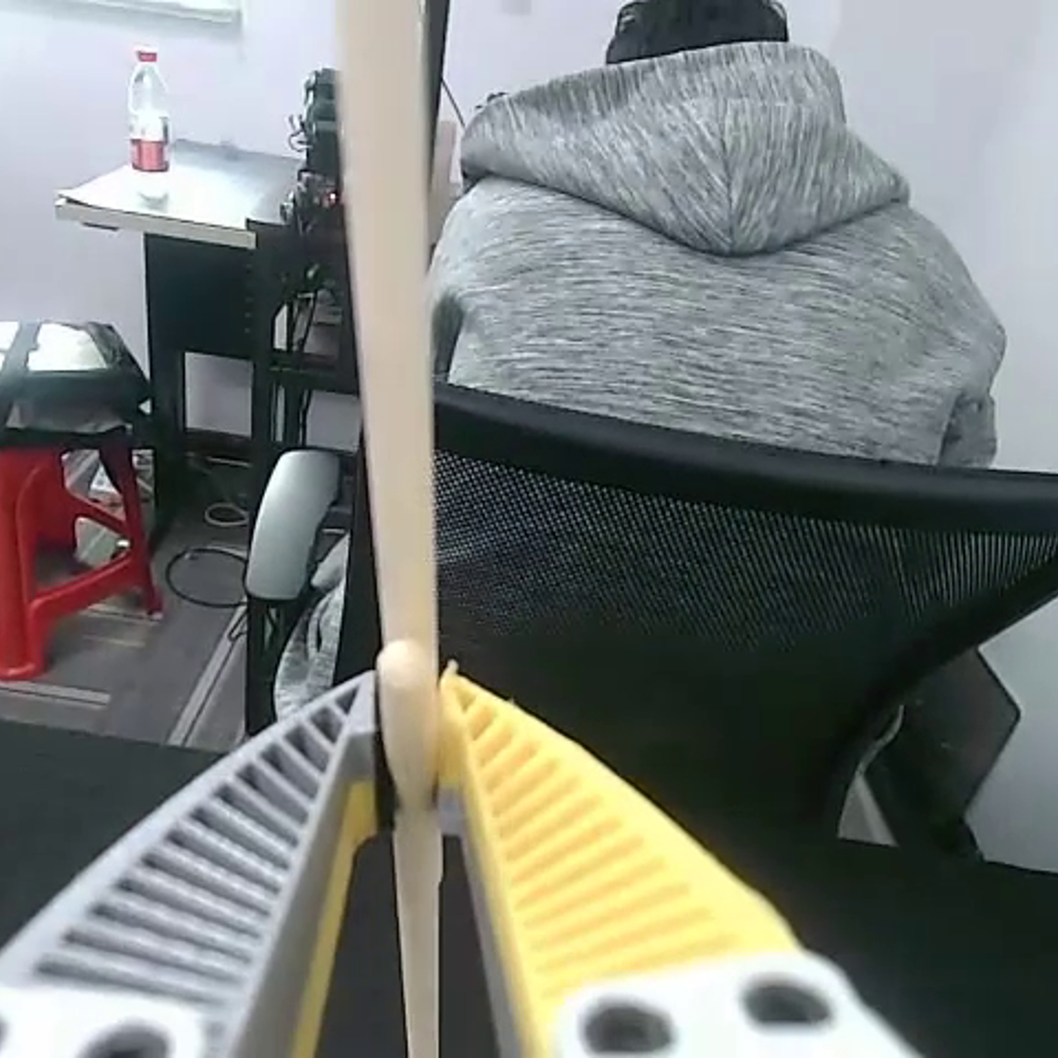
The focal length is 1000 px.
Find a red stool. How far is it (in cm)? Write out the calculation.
Position in the image: (23, 516)
Opposite edges: (30, 450), (30, 677)
Apparent span = 677 − 450 = 227 px
True span ≈ 35.7 cm
Depth = focal length × true span ÷ apparent span = 1000 × 35.7 ÷ 227 = 157.3 cm
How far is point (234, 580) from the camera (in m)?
1.871
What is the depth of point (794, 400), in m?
0.693
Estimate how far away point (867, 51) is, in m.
1.755
